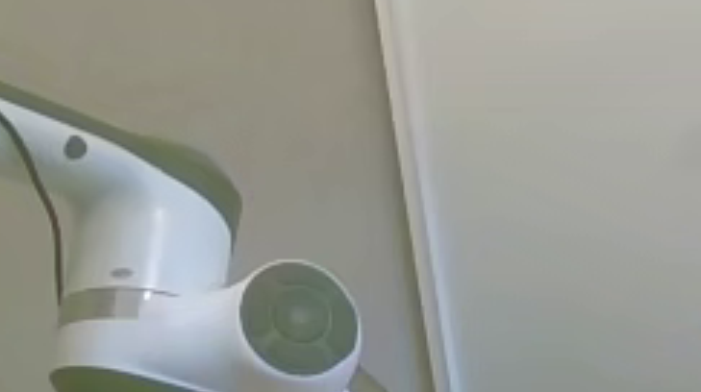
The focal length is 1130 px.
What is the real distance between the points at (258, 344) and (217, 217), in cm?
11.1
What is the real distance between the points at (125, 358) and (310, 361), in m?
0.104
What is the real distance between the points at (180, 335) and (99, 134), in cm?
12.7
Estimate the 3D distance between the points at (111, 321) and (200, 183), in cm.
10.4
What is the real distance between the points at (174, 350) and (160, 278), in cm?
4.8
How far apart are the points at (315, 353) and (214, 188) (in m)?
0.137
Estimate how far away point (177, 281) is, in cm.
66.4
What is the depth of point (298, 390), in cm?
64.6
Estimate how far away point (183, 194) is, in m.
0.685
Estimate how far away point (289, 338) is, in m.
0.633
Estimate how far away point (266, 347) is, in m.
0.627
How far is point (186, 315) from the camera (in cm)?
63.9
